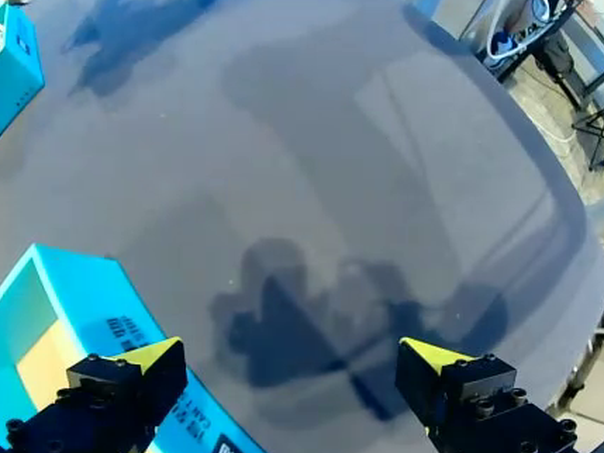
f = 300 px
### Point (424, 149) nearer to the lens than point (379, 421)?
No.

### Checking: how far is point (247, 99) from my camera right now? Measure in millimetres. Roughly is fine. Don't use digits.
Three hundred sixty millimetres.

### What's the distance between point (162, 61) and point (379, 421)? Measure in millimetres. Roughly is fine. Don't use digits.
Five hundred eighty millimetres.

